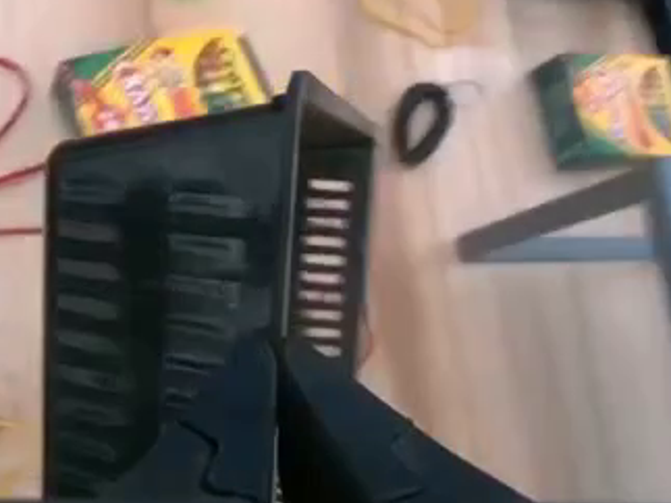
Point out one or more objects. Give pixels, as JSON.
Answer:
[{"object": "small black mesh tray", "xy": [165, 267]}]

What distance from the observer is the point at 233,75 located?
344 mm

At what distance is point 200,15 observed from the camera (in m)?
0.376

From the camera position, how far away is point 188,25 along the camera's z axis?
37.1 cm

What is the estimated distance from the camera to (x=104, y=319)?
133 millimetres

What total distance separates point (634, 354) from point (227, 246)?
0.399 m

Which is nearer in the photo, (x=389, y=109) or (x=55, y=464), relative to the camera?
(x=55, y=464)

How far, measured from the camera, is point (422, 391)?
380 mm

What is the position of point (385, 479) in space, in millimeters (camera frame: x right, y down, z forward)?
(4, 21, 65)

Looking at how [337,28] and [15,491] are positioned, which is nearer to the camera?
[15,491]

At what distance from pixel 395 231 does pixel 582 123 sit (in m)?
0.147

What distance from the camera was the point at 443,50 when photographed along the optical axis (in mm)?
454

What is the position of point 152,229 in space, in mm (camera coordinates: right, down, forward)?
(-36, -4, 129)

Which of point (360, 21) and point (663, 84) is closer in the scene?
point (360, 21)

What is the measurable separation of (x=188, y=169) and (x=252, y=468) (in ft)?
0.247

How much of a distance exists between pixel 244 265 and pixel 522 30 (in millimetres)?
427

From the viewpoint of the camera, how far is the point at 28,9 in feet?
1.078

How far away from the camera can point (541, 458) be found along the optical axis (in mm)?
405
